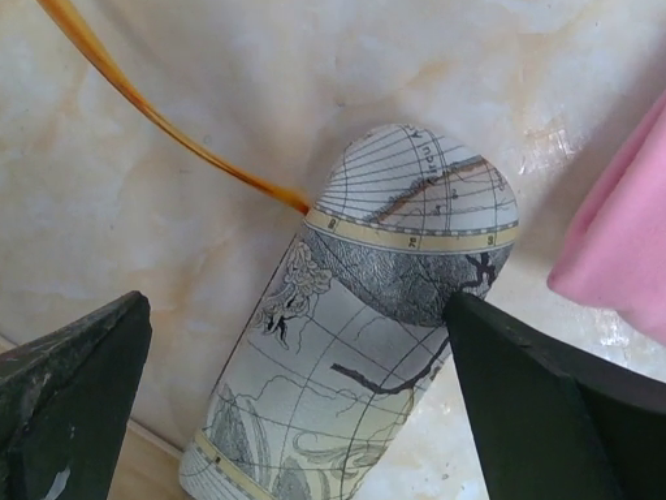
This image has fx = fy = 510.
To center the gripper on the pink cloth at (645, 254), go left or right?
Right.

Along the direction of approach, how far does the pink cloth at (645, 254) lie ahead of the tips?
7 millimeters.

